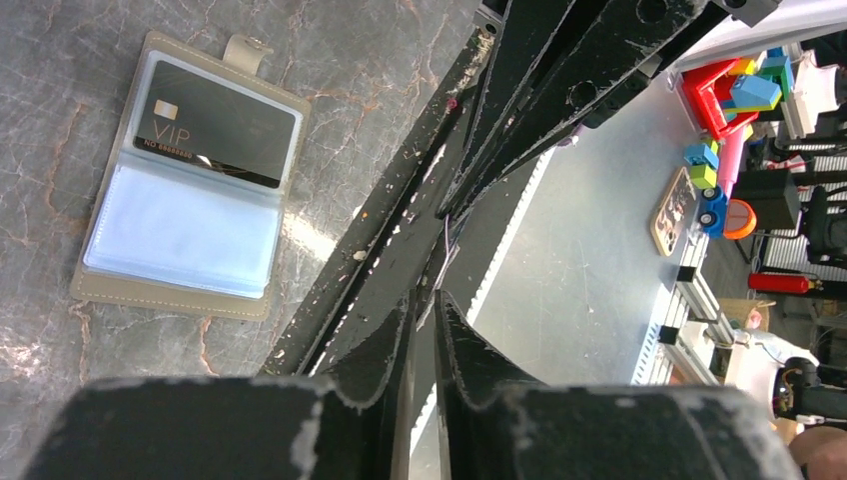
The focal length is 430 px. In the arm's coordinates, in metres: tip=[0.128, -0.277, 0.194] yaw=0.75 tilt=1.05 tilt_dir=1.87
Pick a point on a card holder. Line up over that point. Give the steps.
Card holder: pixel (186, 229)
Spot straight below the gripper: (272, 272)
Gap right in the image ~ -0.050 m
Gap up in the image ~ 0.027 m
Image right, in the arm's axes = (cos(yaw), sin(yaw)) = (cos(0.75), sin(0.75)) = (0.732, 0.682)
Image up, in the arm's axes = (-sin(yaw), cos(yaw)) = (-0.682, 0.732)
Move = gap right * image right + gap up * image up = -0.050 * (0.732, 0.682) + 0.027 * (-0.682, 0.732) = (-0.055, -0.014) m
Target = tip + move = (0.128, -0.277) + (-0.055, -0.014) = (0.073, -0.291) m
Length of the move = sqrt((-0.055)**2 + (-0.014)**2) = 0.057 m
Lined up already (within 0.02 m)? 0.057 >= 0.02, so no
